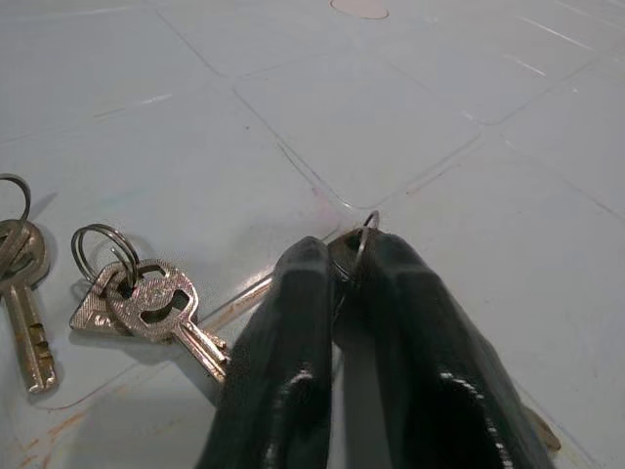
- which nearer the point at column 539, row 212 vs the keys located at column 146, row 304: keys located at column 146, row 304
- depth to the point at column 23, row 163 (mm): 132
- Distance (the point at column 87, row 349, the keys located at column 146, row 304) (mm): 17
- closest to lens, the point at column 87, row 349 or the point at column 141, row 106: point at column 87, row 349
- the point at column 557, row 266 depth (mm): 131
